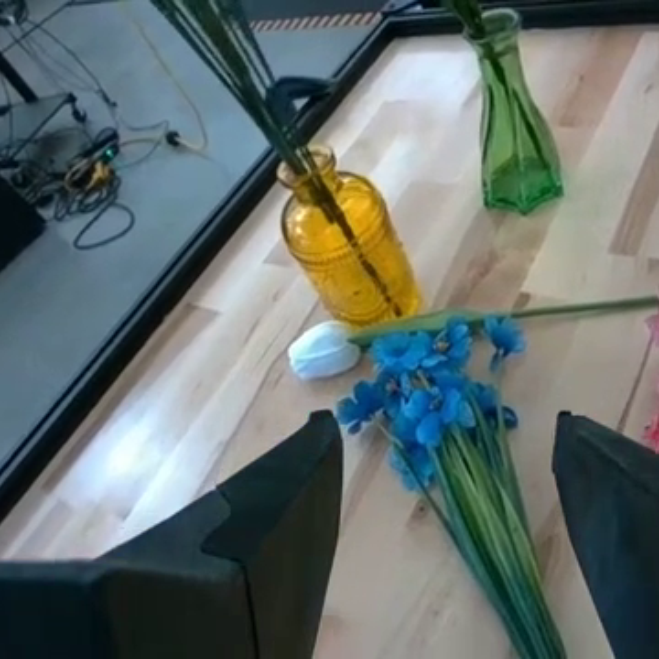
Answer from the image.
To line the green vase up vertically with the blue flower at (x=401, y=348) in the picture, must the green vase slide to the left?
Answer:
Yes
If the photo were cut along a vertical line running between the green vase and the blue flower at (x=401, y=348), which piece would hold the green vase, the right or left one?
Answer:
Right
